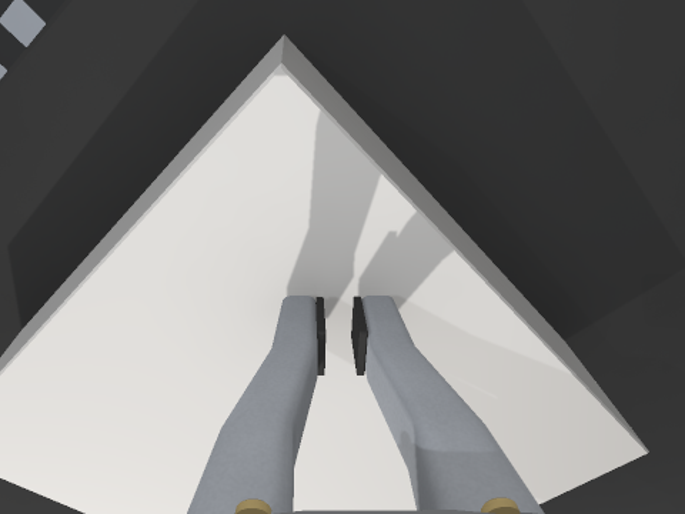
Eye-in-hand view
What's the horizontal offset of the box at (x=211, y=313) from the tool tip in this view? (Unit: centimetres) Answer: 3.8 centimeters left, roughly.
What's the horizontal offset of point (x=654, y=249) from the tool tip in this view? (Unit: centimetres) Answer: 15.2 centimeters right, roughly.
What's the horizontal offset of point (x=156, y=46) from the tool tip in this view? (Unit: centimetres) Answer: 6.1 centimeters left, roughly.
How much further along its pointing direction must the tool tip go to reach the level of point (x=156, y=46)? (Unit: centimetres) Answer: Around 6.6 centimeters forward.
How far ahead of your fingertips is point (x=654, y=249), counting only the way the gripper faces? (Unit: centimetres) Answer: Point (x=654, y=249) is 7.5 centimeters ahead.
